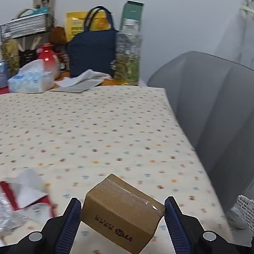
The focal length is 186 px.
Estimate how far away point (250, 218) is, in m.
0.12
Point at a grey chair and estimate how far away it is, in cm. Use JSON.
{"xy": [221, 118], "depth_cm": 51.3}
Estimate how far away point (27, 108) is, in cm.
43.9
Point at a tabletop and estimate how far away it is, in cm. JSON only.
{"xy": [67, 130], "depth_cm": 35.3}
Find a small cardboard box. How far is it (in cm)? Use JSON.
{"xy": [122, 214], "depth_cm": 10.0}
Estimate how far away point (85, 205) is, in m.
0.11
